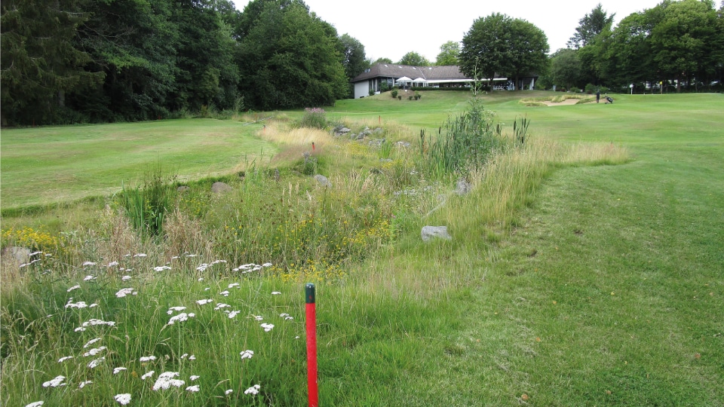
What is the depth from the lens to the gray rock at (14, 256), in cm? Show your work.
Opposite edges: (1, 256), (30, 256)
Real size parallel to the image plane ~ 38.8 cm
Apparent size = 30 - 1 = 29 px
Focal length ~ 440 px
Depth = focal length * real size / apparent size = 440 * 38.8 / 29 = 588.7 cm
